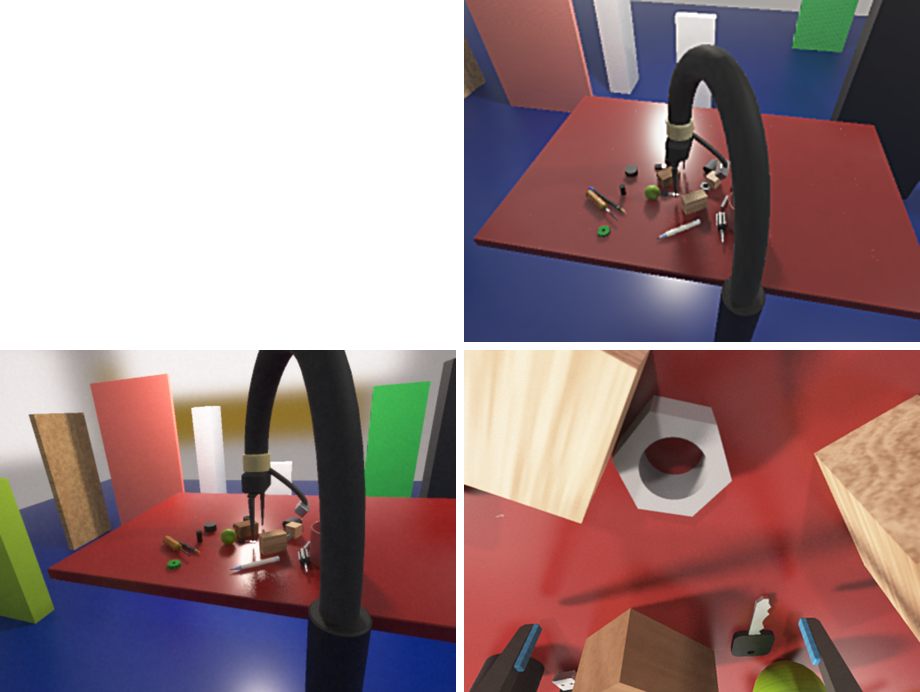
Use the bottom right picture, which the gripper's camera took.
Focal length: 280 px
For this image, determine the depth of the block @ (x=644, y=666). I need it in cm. Its depth is about 11.1cm.
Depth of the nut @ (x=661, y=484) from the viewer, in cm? I'd estimate 7.8cm.
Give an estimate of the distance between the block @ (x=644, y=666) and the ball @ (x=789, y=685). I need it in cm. I get 7.4cm.
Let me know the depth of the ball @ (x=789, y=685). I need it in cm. Roughly 13.6cm.
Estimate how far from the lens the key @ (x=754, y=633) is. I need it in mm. Looks like 137mm.
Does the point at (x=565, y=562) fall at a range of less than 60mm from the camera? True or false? false
